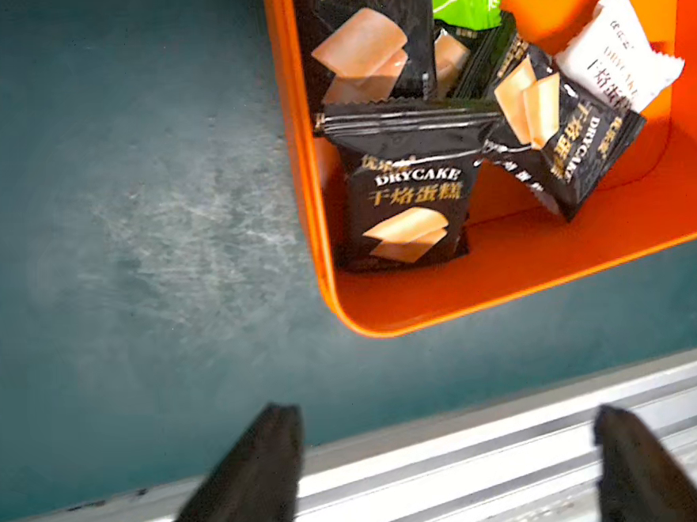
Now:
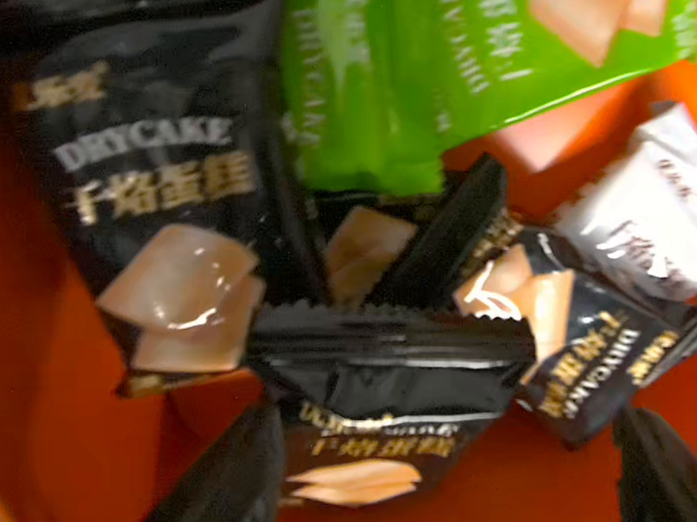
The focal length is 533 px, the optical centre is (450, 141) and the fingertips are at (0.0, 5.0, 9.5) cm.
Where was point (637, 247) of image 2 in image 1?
[602, 78]
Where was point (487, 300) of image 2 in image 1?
[512, 96]
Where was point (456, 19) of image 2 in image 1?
out of view
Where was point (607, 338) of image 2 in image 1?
[583, 123]
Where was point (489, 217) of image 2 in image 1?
[510, 41]
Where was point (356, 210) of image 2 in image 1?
[443, 34]
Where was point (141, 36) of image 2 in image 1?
out of view
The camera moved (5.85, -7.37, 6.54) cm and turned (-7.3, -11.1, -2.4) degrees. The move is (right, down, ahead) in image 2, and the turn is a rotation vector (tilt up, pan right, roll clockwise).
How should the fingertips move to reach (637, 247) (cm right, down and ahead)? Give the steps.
Match in image 1: (602, 78)
Lens distortion: small
Corrected for the turn = (602, 78) rotated by (7.3, 11.1, 2.4) degrees = (732, 9)
Shift in y = 9 − 247 = -238 px
Pixels from centre = 9 − 141 = -132 px
Depth = (focal length × move down − pixels from centre × move ahead) / shift = (533 × (-7.37) − (-132) × 6.54) / (-238) = (-3928.21 − (-863.28)) / (-238) = -3064.93 / (-238) = 12.9 cm
Right of the camera ≈ 4.5 cm
Down from the camera ≈ 2.4 cm
From the fingertips = (right, down, depth) − fingertips = (4.5, 2.4, 12.9) − (0.0, 5.0, 9.5) = (4.5, -2.6, 3.4) cm
Between the fingers? no
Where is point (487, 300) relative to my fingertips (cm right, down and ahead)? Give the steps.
Match in image 1: (512, 96)
Lens distortion: small
Corrected for the turn = (512, 96) rotated by (7.3, 11.1, 2.4) degrees = (626, 28)
Shift in y = 28 − 300 = -272 px
Pixels from centre = 28 − 141 = -113 px
Depth = (focal length × move down − pixels from centre × move ahead) / shift = (533 × (-7.37) − (-113) × 6.54) / (-272) = (-3928.21 − (-739.02)) / (-272) = -3189.19 / (-272) = 11.7 cm
Right of the camera ≈ 0.8 cm
Down from the camera ≈ 3.3 cm
From the fingertips = (right, down, depth) − fingertips = (0.8, 3.3, 11.7) − (0.0, 5.0, 9.5) = (0.8, -1.7, 2.2) cm
Between the fingers? no
